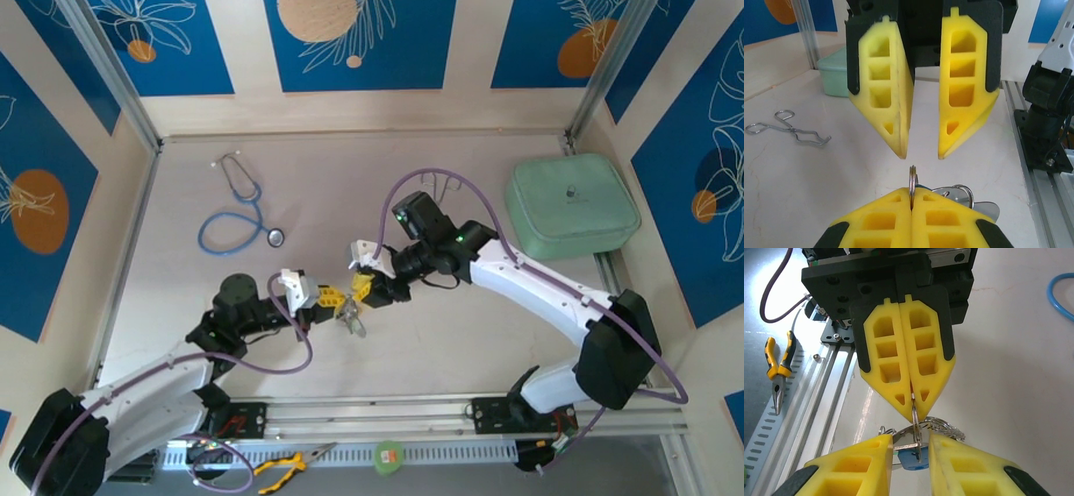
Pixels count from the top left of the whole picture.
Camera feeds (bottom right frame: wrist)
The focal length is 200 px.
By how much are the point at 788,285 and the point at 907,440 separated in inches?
20.09

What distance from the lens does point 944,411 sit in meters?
0.295

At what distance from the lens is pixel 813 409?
1.036 feet

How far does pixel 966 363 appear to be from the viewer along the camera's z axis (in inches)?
12.95

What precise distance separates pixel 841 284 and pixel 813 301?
1.217ft

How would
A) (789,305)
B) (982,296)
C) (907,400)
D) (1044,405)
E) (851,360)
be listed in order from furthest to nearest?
1. (789,305)
2. (982,296)
3. (851,360)
4. (1044,405)
5. (907,400)

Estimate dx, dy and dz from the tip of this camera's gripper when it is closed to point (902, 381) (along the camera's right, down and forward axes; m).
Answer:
(-0.004, -0.029, 0.011)

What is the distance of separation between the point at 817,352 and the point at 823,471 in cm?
34.2

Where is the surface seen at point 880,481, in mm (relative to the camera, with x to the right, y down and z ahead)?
(-9, 34, 63)

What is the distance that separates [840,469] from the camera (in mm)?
68

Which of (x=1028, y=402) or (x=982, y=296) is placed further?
(x=982, y=296)

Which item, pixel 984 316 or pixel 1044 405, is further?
pixel 984 316

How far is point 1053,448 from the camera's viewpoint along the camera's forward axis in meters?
0.258

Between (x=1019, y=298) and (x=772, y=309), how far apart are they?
50.9cm

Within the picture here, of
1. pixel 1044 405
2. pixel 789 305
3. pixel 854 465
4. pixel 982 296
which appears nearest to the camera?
pixel 854 465

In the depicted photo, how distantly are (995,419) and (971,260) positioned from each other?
0.223 meters

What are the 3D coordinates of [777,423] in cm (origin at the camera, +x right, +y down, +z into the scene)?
(-20.1, 7.9, 31.0)

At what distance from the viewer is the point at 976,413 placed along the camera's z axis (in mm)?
289

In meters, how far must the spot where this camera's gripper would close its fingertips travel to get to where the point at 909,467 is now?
0.043

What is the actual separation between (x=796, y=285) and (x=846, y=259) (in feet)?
1.445

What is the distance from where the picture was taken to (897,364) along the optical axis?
4.18 inches

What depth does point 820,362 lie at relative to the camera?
13.98 inches

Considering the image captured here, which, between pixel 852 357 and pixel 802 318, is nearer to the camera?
pixel 852 357

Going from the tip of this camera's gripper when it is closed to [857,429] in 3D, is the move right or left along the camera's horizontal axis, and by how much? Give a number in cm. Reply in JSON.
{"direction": "left", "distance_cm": 7.4}

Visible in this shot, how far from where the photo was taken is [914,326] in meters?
0.112

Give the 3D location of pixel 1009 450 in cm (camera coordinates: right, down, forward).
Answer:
(13.3, 10.2, 26.2)

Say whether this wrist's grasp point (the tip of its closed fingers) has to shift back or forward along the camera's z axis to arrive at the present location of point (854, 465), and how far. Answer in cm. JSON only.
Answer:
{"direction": "back", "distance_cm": 2.1}
